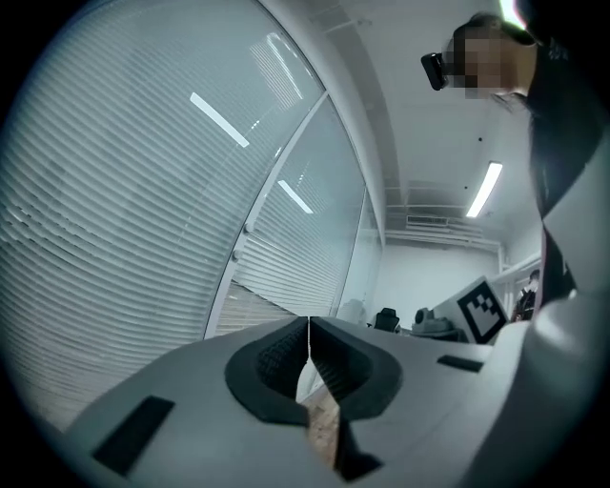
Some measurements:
I'd like the distance from the camera to the spot at (243, 274). I need it in m. Answer in a sentence.
I'd estimate 0.518 m.
I'd like the distance from the camera to the spot at (315, 169). I need it in m. Answer in a sentence.
I'd estimate 0.848 m.
I'd like the distance from the camera to the spot at (333, 271). I need it in m. Answer in a sentence.
I'd estimate 1.148 m.
I'd like the distance from the camera to the spot at (353, 242). I need it in m. Answer in a sentence.
I'd estimate 1.492 m.
